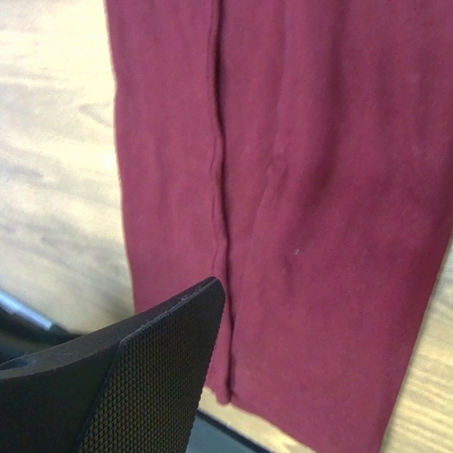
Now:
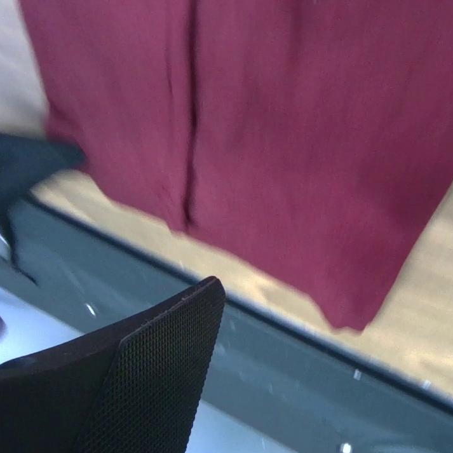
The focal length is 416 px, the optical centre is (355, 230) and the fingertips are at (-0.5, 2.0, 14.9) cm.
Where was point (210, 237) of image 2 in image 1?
[247, 405]
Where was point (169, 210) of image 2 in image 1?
[216, 386]
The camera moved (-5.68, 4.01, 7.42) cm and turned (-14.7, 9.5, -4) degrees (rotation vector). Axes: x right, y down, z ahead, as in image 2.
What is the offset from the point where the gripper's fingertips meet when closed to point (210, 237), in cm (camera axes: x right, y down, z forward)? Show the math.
In image 1: (247, 405)
Lens distortion: small
Without the rotation = (247, 405) rotated by (14.7, -9.5, 4) degrees = (171, 286)
Disparity in y = 286 - 237 = 49 px
Pixels from centre = 286 - 230 = 56 px
Depth = (focal length · move down - pixels from centre · move ahead) / disparity = (416 · 4.01 - 56 · 7.42) / 49 = (1668.16 - 415.52) / 49 = 1252.64 / 49 = 25.6 cm
Right of the camera = (x - centre x) · depth / focal length = (210 - 355) · 25.6 / 416 = -8.9 cm
Down from the camera = (y - centre y) · depth / focal length = (237 - 230) · 25.6 / 416 = 0.4 cm
From the fingertips = (right, down, depth) - fingertips = (-8.9, 0.4, 25.6) - (-0.5, 2.0, 14.9) = (-8.4, -1.6, 10.7) cm
Is that point where the fingertips would close? no
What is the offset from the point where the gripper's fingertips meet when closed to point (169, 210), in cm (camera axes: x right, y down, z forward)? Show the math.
In image 1: (216, 386)
Lens distortion: small
Without the rotation = (216, 386) rotated by (14.7, -9.5, 4) degrees = (138, 267)
Disparity in y = 267 - 210 = 57 px
Pixels from centre = 267 - 230 = 37 px
Depth = (focal length · move down - pixels from centre · move ahead) / disparity = (416 · 4.01 - 37 · 7.42) / 57 = (1668.16 - 274.54) / 57 = 1393.62 / 57 = 24.4 cm
Right of the camera = (x - centre x) · depth / focal length = (169 - 355) · 24.4 / 416 = -10.9 cm
Down from the camera = (y - centre y) · depth / focal length = (210 - 230) · 24.4 / 416 = -1.2 cm
From the fingertips = (right, down, depth) - fingertips = (-10.9, -1.2, 24.4) - (-0.5, 2.0, 14.9) = (-10.4, -3.2, 9.5) cm
Is that point where the fingertips would close? no
